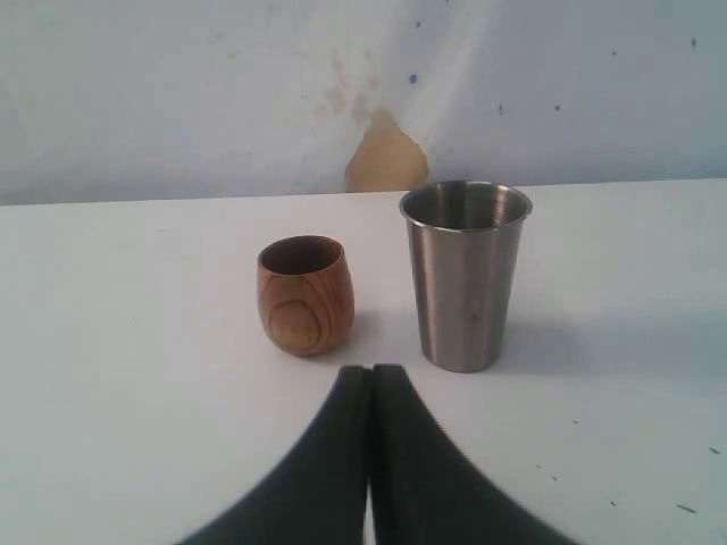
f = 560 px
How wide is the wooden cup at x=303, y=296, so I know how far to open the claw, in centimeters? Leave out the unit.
6.9
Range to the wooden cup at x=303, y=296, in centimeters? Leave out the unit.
38.2
